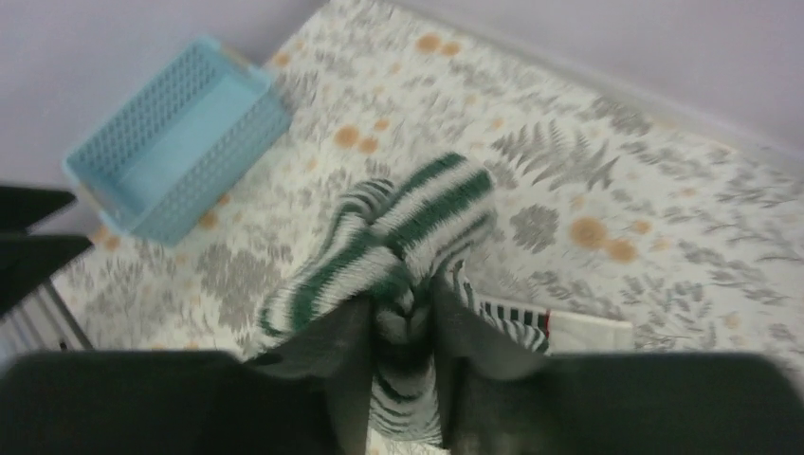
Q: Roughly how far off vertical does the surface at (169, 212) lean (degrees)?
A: ~7°.
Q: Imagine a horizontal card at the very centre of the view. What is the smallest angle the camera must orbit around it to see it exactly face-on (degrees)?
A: ~27°.
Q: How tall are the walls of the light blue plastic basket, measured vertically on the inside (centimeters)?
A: ~8.2cm.
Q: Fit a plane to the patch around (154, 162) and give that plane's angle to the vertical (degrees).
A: ~87°.
